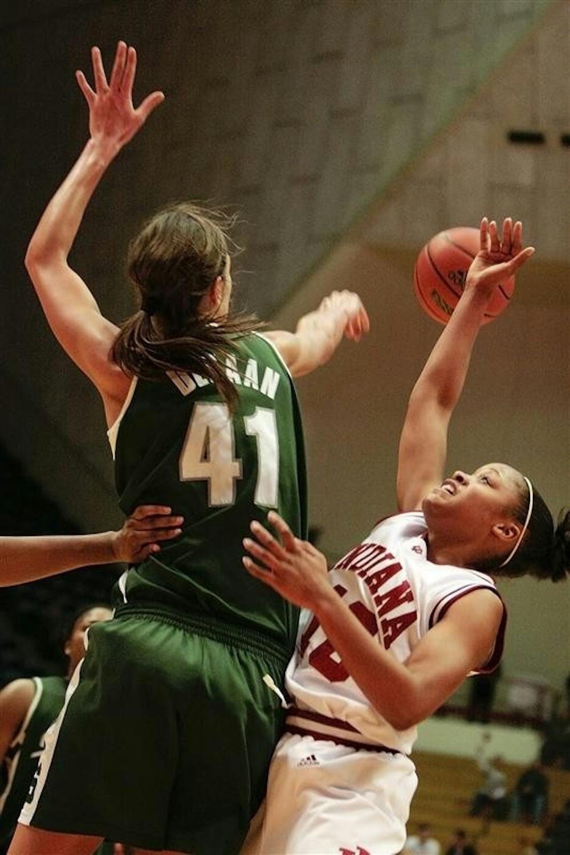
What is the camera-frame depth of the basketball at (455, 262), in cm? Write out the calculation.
Opposite edges: (413, 276), (514, 276)
Physical size across the line of sight ≈ 29.2 cm
Size in pixels = 514 - 413 = 101 px
Focal length ≈ 2340 px
Depth = focal length * physical size / size in pixels = 2340 * 29.2 / 101 = 676.5 cm
